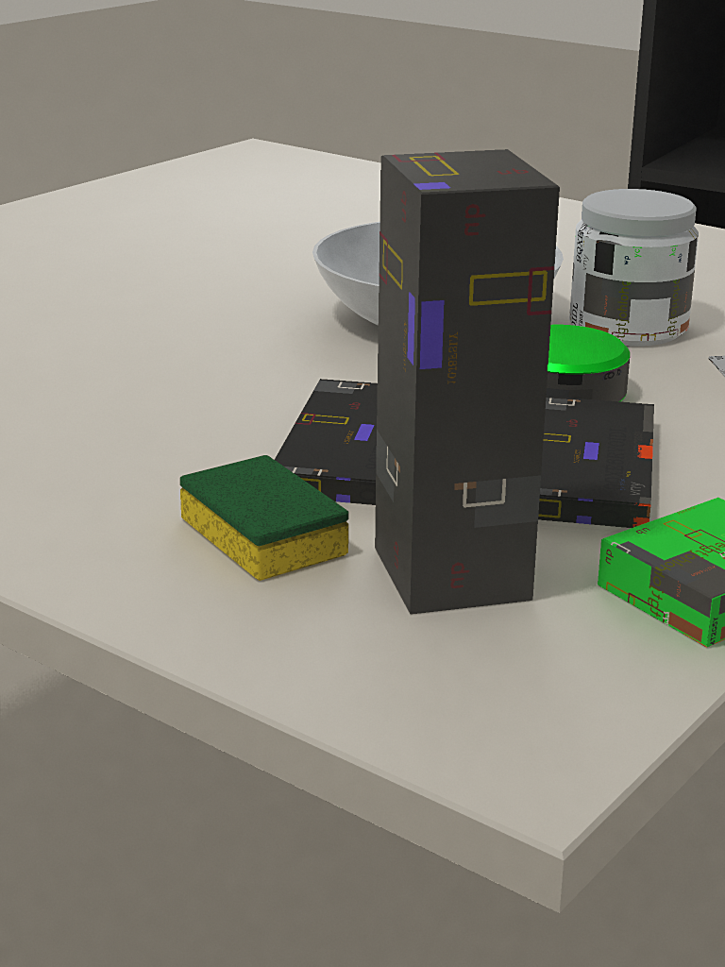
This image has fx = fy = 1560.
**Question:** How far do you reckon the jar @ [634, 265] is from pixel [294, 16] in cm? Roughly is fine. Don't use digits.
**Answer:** Five hundred fifty-nine centimetres

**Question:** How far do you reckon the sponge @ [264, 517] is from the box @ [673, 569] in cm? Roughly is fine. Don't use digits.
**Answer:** Twenty-one centimetres

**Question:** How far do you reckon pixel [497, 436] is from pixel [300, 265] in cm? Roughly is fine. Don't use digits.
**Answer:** Fifty-eight centimetres

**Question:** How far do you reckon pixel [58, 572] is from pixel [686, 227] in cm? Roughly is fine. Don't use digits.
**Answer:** Fifty-four centimetres

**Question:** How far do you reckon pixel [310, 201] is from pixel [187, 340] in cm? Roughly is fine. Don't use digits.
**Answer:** Thirty-nine centimetres

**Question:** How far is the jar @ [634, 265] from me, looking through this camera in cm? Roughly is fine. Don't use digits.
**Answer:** One hundred nine centimetres

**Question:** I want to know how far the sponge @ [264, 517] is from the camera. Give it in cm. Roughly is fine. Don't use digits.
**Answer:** Eighty-one centimetres

